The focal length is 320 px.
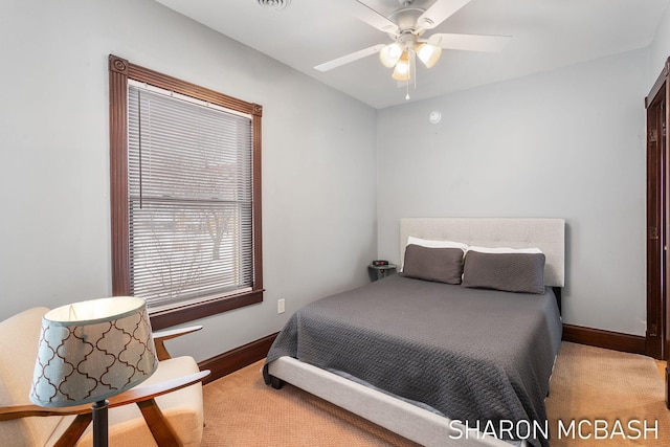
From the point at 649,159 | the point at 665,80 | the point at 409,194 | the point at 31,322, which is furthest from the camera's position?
the point at 409,194

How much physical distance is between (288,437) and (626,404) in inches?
84.1

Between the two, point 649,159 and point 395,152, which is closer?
point 649,159

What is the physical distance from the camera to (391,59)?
7.02ft

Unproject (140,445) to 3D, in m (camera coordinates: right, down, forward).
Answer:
(-0.78, 0.89, 1.28)

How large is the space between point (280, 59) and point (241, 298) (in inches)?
82.8

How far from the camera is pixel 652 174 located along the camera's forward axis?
8.48ft

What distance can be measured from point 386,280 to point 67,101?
277cm

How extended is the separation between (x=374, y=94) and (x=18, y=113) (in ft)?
10.1

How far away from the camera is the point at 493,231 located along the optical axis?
3.29 meters

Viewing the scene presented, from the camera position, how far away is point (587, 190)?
2.89 meters

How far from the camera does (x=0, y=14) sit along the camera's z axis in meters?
1.53

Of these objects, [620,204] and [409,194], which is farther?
[409,194]

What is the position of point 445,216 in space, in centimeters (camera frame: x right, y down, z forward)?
(127, -8, 366)

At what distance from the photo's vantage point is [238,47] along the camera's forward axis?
8.36 feet

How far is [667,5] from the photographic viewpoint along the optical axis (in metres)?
2.10

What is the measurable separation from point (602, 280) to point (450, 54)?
7.91 feet

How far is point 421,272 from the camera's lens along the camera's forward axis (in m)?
3.19

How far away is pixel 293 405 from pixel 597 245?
115 inches

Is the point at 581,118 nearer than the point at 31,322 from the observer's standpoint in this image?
No

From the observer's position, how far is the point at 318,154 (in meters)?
3.31

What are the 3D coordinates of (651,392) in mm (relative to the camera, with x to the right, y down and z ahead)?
(2138, 1138, 2148)

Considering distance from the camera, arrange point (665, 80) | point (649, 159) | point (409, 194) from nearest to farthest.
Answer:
point (665, 80)
point (649, 159)
point (409, 194)
